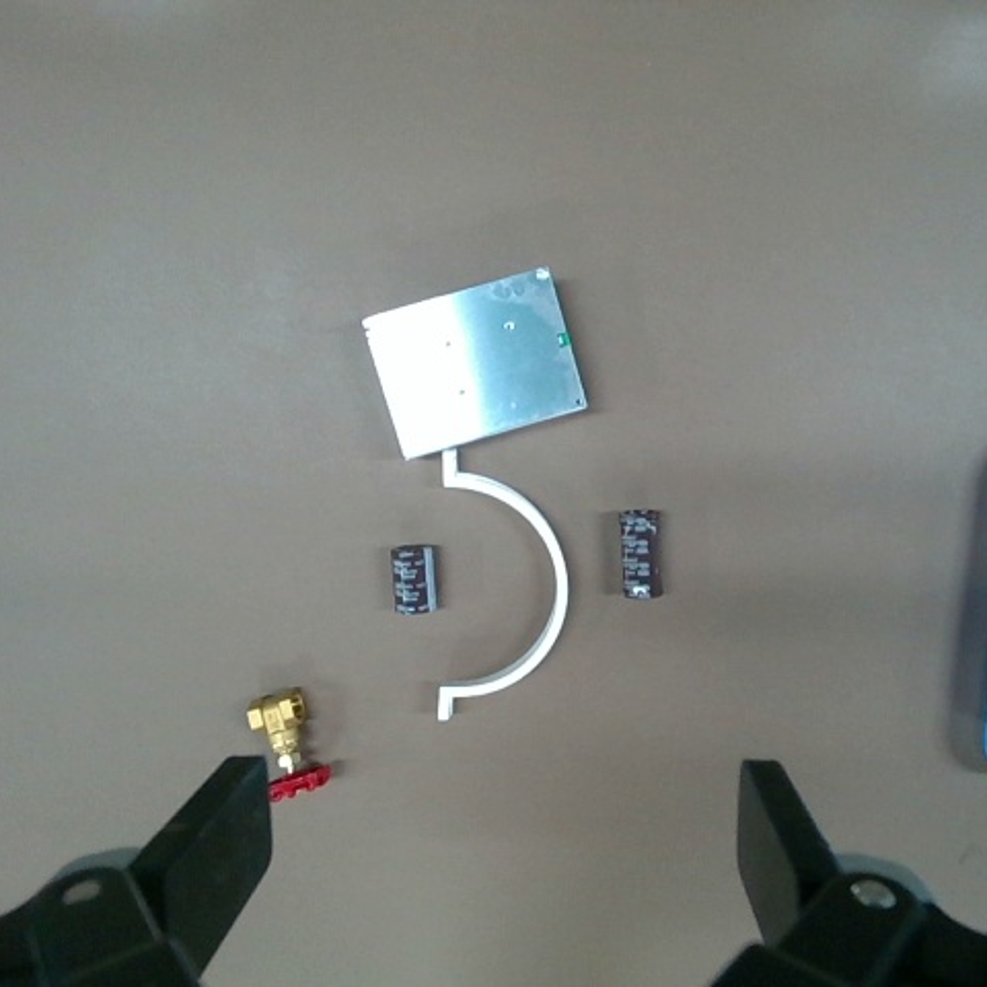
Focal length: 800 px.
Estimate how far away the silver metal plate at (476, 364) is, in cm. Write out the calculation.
Actual size ~ 12.9 cm
Opposite edges: (384, 389), (568, 336)
Size in pixels = sqrt((568 - 384)**2 + (389 - 336)**2) = 191 px
Distance = focal length * actual size / size in pixels = 800 * 12.9 / 191 = 54.0 cm
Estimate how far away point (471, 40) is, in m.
0.55
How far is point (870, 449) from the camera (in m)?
0.59
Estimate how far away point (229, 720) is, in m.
0.60
